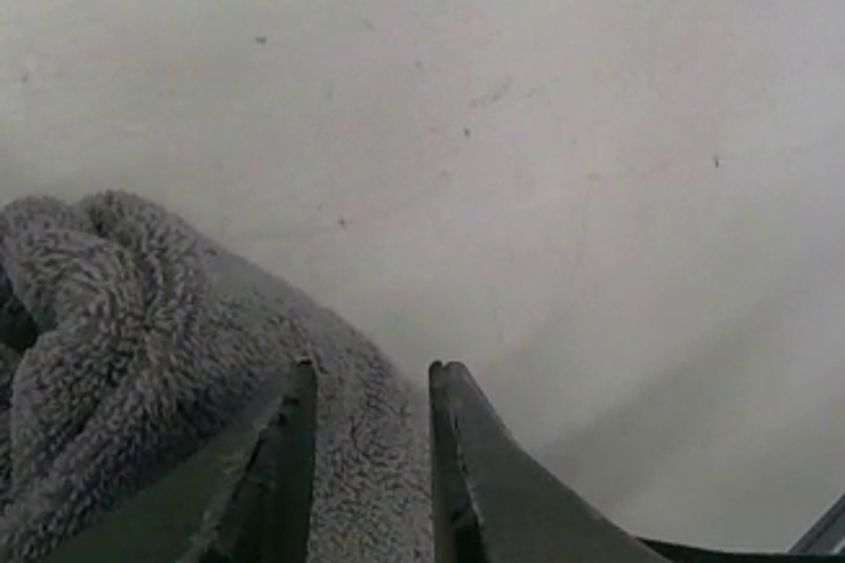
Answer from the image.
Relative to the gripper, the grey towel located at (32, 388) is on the left.
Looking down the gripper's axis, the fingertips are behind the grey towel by 1.0 centimetres.
